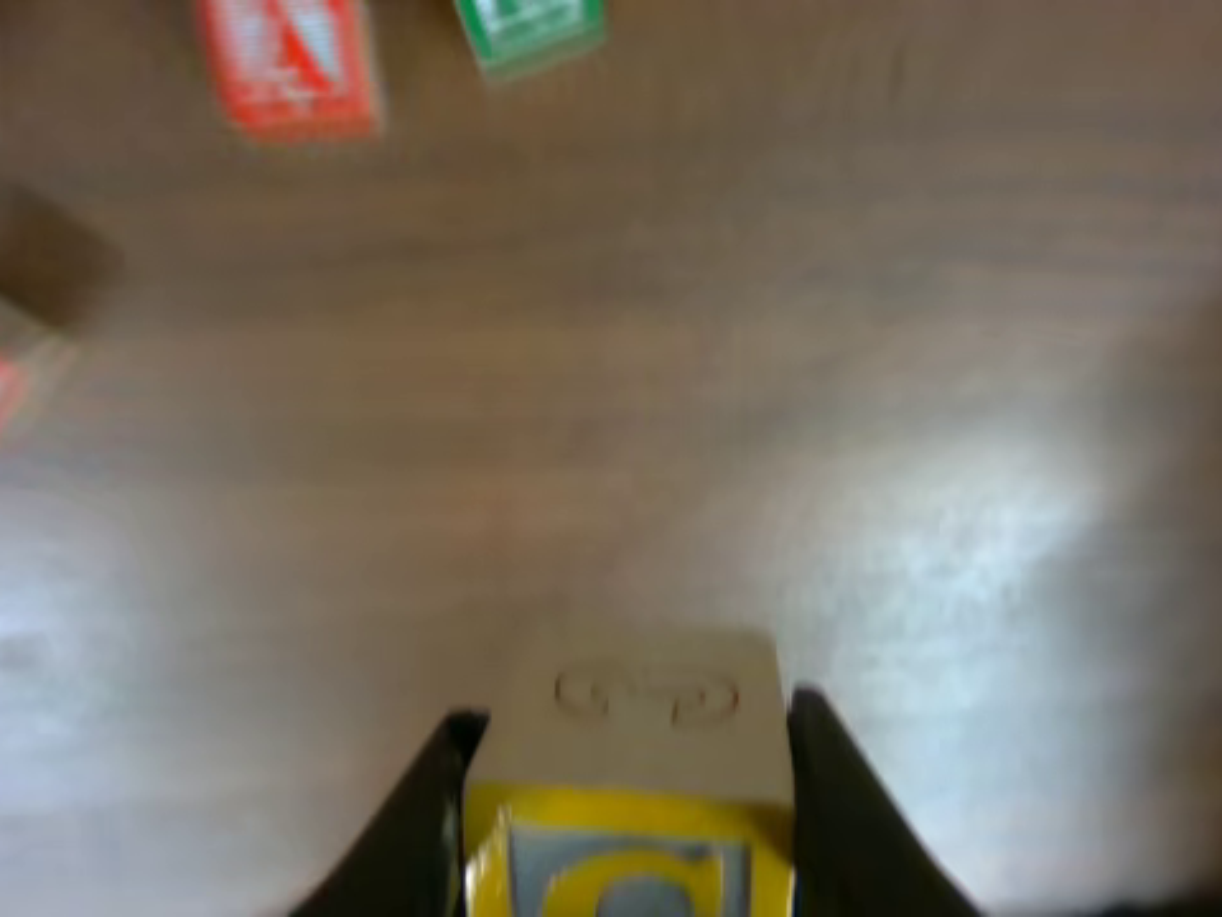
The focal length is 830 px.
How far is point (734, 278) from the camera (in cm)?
25.0
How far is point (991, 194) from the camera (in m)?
0.249
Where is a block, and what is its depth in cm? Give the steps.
Position in the image: (627, 816)
Edges: (469, 771), (790, 771)
Apparent size = 790 - 469 = 321 px
True size ≈ 3.0 cm
Distance from the camera = focal length * true size / apparent size = 830 * 3.0 / 321 = 7.8 cm
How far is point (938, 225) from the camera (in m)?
0.251
